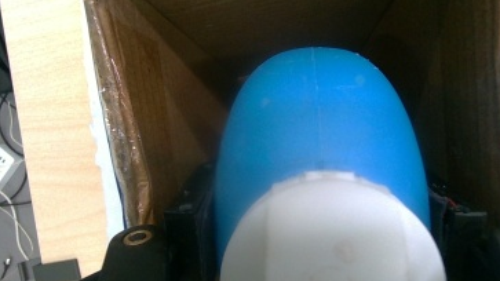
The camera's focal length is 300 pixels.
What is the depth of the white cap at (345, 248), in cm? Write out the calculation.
Physical size ≈ 4.0 cm
Opposite edges: (227, 248), (435, 248)
Size in the image = 435 - 227 = 208 px
Depth = focal length × physical size / size in the image = 300 × 4.0 / 208 = 5.8 cm
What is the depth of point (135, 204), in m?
0.067
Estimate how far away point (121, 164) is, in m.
0.063
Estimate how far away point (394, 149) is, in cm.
6.6
